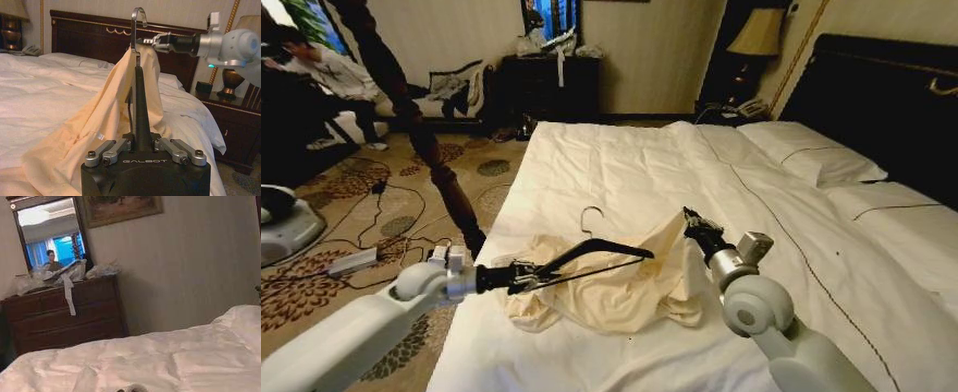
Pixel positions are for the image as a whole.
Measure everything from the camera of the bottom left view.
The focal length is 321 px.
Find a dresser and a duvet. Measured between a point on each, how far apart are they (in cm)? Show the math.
Dresser: pixel (64, 315), depth ≈ 315.5 cm
Duvet: pixel (195, 364), depth ≈ 111.5 cm
Gap in the image plane ≈ 77.8 cm
Depth gap = 315.5 - 111.5 = 204.0 cm
Total distance = sqrt(gap in the image plane^2 + depth gap^2) = sqrt(77.8^2 + 204.0^2) = 218.3 cm
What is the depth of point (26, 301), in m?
3.15
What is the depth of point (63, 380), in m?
1.24
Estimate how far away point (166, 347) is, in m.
1.40
